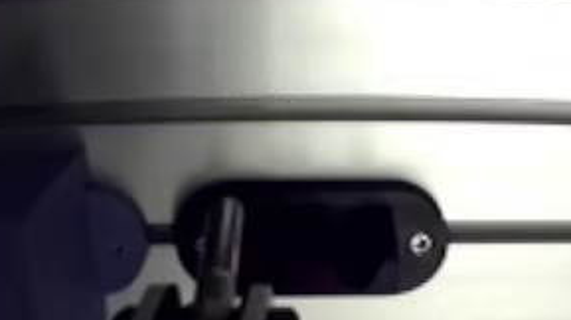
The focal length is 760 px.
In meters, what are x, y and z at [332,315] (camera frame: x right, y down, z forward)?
(0.019, 0.063, 0.306)

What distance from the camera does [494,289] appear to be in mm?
300

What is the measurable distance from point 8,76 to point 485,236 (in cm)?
19.8

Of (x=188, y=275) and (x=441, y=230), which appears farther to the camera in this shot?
(x=188, y=275)

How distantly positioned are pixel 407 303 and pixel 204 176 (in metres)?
0.097

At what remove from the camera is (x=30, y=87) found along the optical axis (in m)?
0.279

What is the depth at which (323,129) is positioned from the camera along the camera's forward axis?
0.920 feet

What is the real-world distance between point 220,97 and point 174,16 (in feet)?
0.118

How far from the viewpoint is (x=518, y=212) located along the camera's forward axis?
11.34 inches

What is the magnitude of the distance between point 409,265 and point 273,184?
60mm

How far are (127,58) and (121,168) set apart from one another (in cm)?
4.3

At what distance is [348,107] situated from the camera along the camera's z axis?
28.5 cm

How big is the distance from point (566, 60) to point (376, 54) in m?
0.071

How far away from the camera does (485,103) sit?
0.282 m

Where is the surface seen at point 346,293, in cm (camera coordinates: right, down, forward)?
(2.1, 4.6, 26.2)

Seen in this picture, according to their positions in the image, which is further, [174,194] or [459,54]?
[174,194]

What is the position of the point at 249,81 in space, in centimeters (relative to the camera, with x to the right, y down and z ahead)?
(-1.3, -2.8, 27.6)

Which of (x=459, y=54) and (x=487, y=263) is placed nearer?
(x=459, y=54)

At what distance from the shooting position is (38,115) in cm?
28.8

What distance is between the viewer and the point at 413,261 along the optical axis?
11.11 inches

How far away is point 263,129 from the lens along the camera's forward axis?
0.923ft
